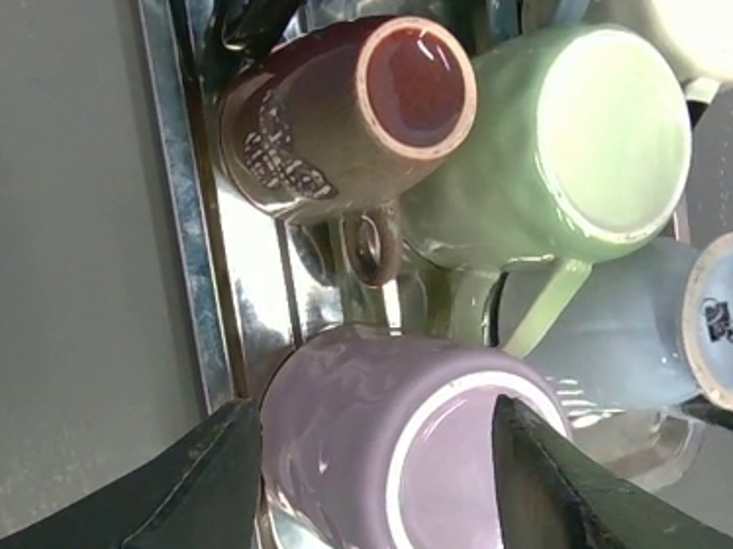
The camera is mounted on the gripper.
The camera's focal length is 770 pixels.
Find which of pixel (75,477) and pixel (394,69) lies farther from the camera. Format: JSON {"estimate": "pixel (75,477)"}
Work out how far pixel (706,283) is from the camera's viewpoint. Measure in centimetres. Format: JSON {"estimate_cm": 27.5}
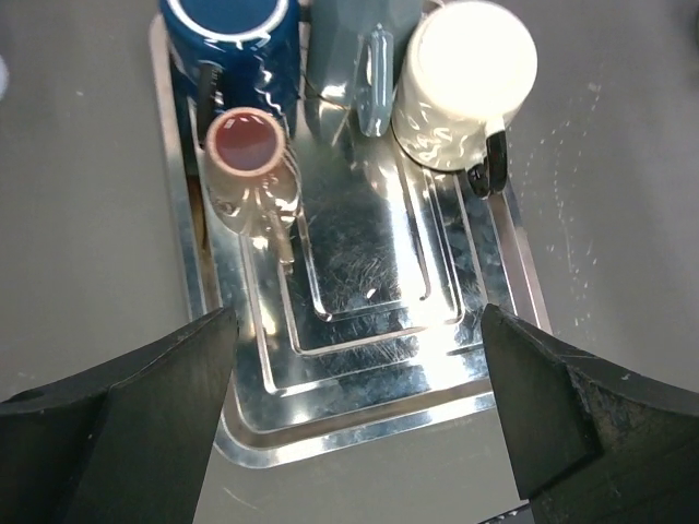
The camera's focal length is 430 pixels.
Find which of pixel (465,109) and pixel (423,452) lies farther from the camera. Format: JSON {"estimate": "pixel (423,452)"}
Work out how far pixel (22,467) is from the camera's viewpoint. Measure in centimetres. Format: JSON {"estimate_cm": 5.7}
